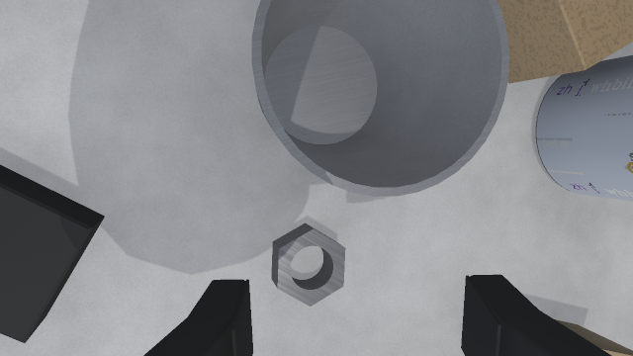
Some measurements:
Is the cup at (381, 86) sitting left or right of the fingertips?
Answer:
right
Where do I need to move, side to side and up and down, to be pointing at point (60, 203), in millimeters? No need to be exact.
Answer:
115 millimeters left, 9 millimeters up
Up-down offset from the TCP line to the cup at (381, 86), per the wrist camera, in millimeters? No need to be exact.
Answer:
51 millimeters up
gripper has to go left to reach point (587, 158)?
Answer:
no
